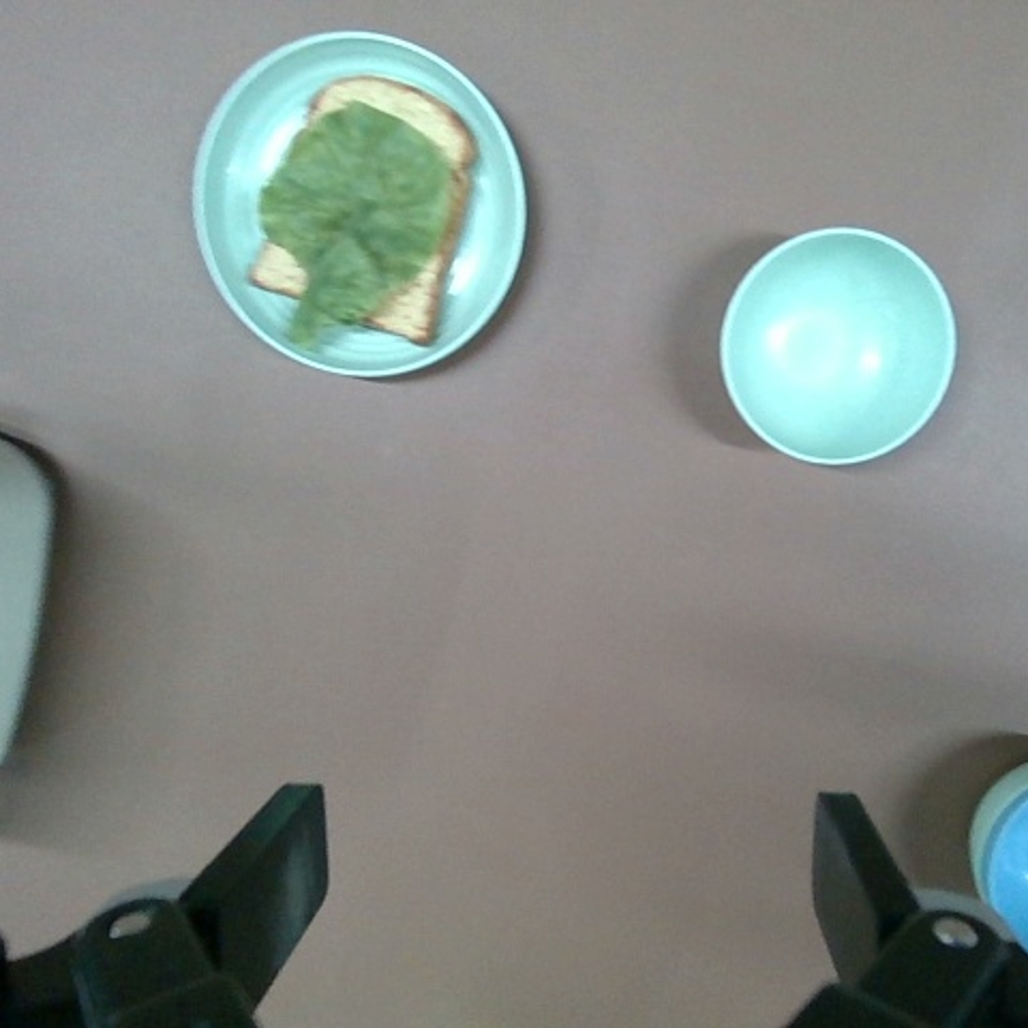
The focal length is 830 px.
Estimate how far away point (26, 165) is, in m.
0.520
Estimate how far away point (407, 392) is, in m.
0.542
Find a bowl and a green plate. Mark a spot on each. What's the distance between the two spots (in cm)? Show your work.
Bowl: at (838, 330), depth ≈ 52.5 cm
Green plate: at (258, 118), depth ≈ 50.3 cm
Gap in the image plane ≈ 38.1 cm
Depth gap = 52.5 - 50.3 = 2.2 cm
Distance = √(gap in the image plane² + depth gap²) = √(38.1² + 2.2²) = 38.2 cm
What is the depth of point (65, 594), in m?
0.566
